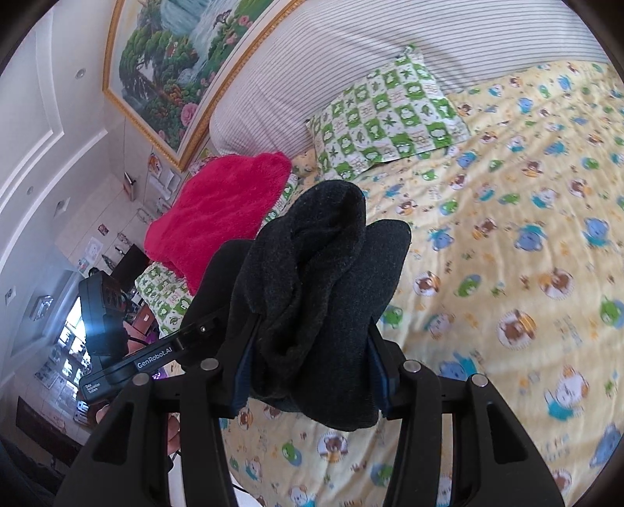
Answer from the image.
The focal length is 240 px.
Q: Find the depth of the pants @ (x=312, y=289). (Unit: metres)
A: about 0.106 metres
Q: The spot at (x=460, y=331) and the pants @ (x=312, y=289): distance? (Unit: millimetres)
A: about 139 millimetres
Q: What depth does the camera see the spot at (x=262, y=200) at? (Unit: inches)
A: about 23.0 inches
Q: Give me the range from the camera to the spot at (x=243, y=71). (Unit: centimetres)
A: about 54.4 centimetres
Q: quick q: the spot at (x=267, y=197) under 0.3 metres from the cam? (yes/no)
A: no
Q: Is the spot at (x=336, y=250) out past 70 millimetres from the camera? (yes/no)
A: yes
